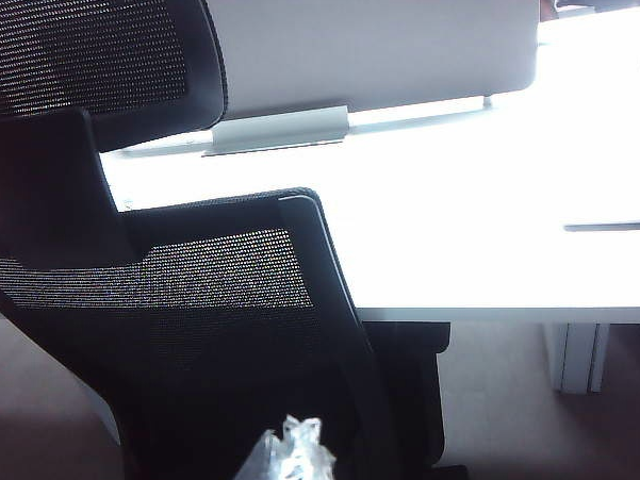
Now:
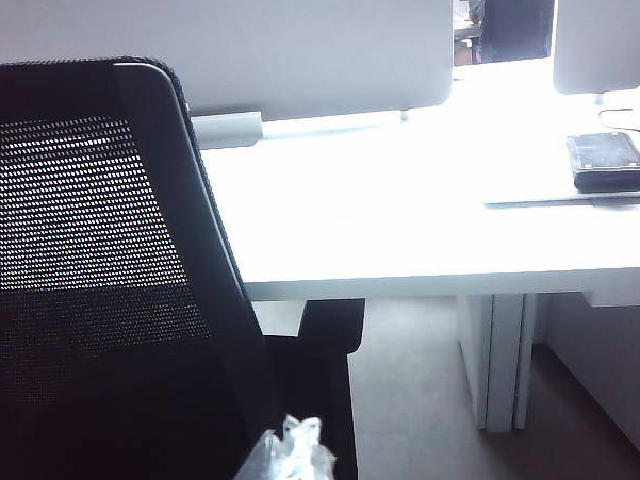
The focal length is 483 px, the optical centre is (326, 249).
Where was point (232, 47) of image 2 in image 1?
[321, 46]
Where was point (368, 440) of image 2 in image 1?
[449, 395]
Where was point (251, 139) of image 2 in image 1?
[339, 133]
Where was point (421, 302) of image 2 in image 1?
hidden
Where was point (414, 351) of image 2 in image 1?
hidden
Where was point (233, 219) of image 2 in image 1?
[337, 235]
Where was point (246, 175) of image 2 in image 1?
[341, 180]
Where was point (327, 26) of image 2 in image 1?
[412, 20]
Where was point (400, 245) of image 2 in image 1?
[485, 271]
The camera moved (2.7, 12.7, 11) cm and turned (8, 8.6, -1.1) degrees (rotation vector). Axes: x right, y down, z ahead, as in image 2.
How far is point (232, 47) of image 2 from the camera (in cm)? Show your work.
In image 1: (321, 46)
Lens distortion: small
Corrected for the turn = (321, 46) rotated by (-8, -8.6, 1.1) degrees = (253, 119)
Parallax in y = 119 − 47 = 72 px
Pixels from centre = 119 − 249 = -130 px
Depth = (focal length × move down − pixels from centre × move ahead) ÷ parallax = (483 × 12.7 − (-130) × 11) ÷ 72 = (6134.1 − (-1430)) ÷ 72 = 7564.1 ÷ 72 = 105.1 cm
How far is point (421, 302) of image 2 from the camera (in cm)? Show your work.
In image 1: hidden, so can't triangulate
Estimated depth ≈ 174.6 cm
